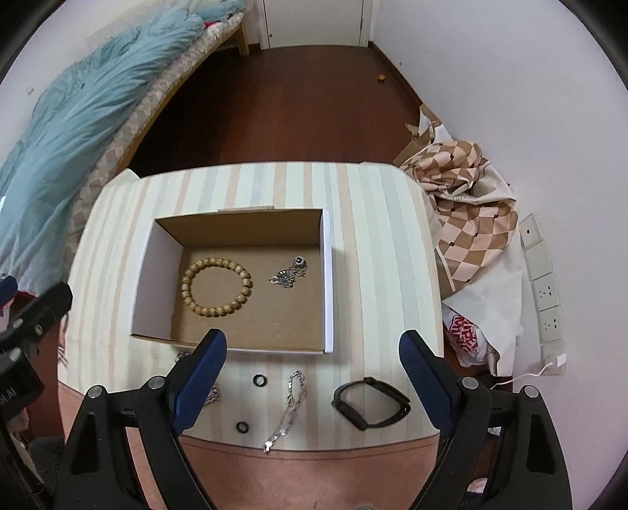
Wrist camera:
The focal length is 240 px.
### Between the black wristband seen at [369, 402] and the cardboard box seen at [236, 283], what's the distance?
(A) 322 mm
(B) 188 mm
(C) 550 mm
B

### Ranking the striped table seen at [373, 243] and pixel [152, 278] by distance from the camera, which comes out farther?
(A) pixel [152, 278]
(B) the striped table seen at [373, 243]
B

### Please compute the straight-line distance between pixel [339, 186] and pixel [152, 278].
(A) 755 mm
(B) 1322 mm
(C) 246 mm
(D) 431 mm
C

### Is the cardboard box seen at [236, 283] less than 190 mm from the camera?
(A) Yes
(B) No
B

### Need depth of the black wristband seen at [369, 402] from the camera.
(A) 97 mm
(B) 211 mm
B

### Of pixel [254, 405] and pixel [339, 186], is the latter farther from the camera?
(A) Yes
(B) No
A

